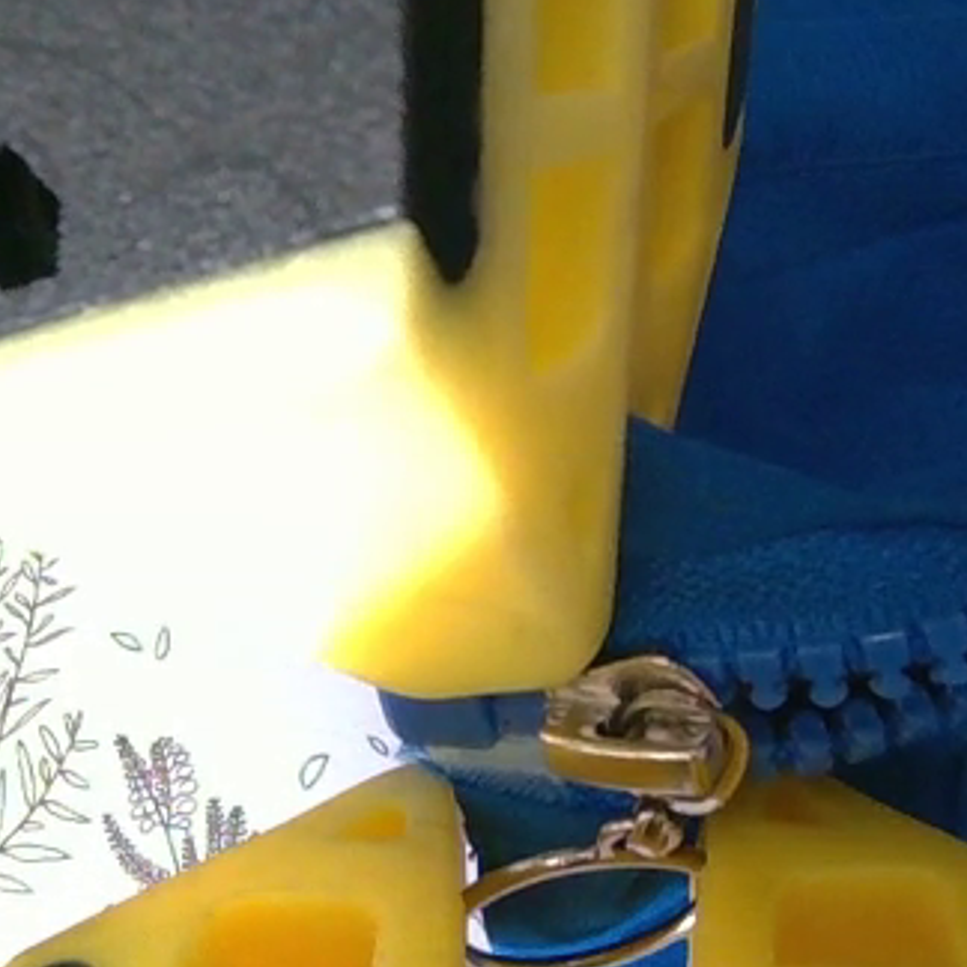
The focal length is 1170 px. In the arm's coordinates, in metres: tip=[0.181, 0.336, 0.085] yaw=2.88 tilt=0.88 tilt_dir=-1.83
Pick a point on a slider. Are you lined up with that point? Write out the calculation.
Slider: pixel (640, 735)
Spot straight below the gripper: (572, 825)
Gap right in the image ≈ 0.005 m
Gap up in the image ≈ 0.004 m
Image right, in the arm's axes = (cos(yaw), sin(yaw)) = (cos(2.88), sin(2.88)) = (-0.966, 0.259)
Image up, in the arm's axes = (-sin(yaw), cos(yaw)) = (-0.259, -0.966)
Move = gap right · image right + gap up · image up = 0.005 · (-0.966, 0.259) + 0.004 · (-0.259, -0.966) = (-0.006, -0.003) m
Target = tip + move = (0.181, 0.336) + (-0.006, -0.003) = (0.175, 0.333) m
Length of the move = √((-0.006)² + (-0.003)²) = 0.007 m
Lined up (within 0.02 m)? 0.007 < 0.02, so yes
